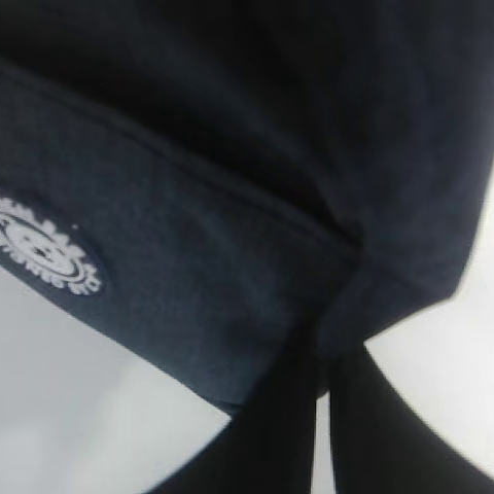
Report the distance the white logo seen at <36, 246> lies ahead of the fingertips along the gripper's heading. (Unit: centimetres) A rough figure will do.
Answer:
1 centimetre or so.
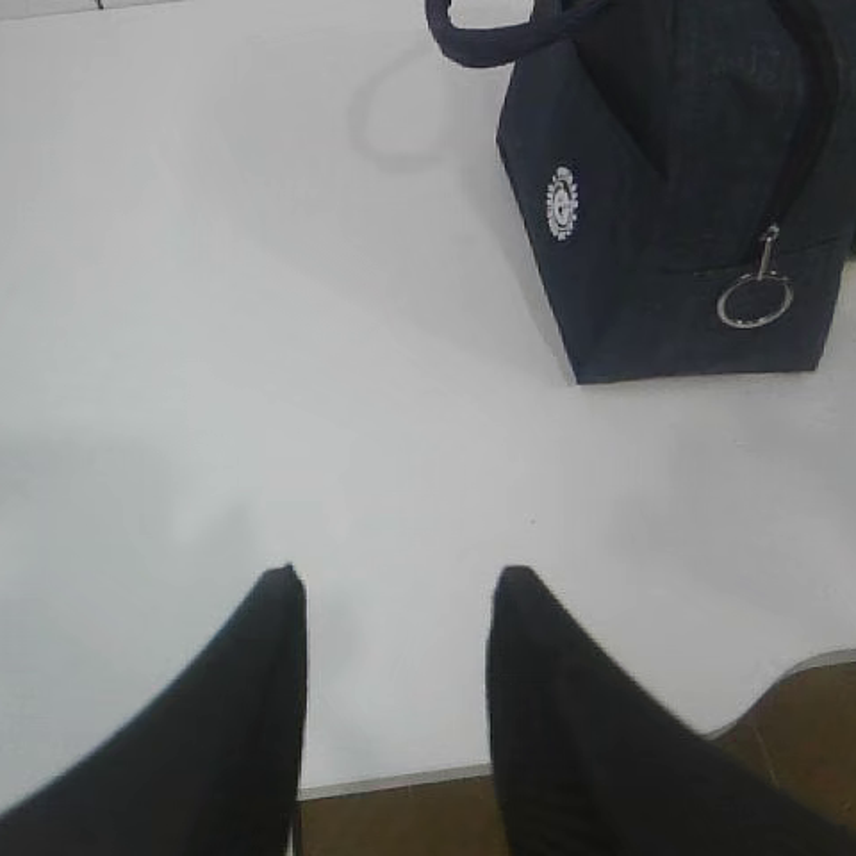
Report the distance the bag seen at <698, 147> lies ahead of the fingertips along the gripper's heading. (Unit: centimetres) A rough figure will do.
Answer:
26 centimetres or so.
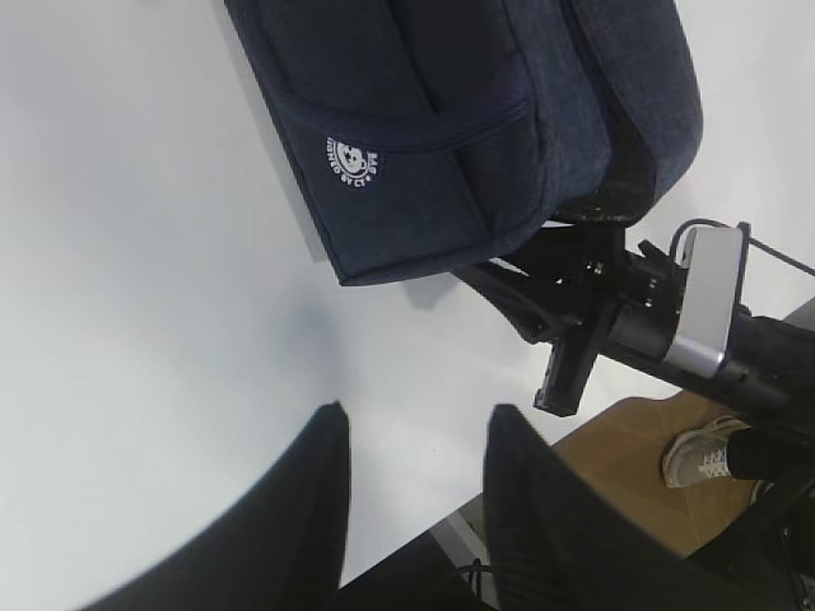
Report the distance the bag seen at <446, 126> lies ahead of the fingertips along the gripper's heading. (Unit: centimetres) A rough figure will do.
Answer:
16 centimetres or so.
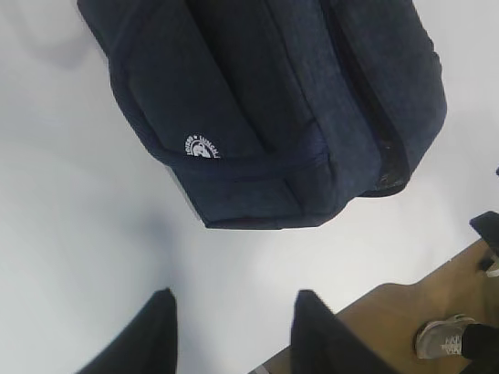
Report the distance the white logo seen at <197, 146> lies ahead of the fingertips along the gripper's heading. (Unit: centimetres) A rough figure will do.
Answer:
19 centimetres or so.
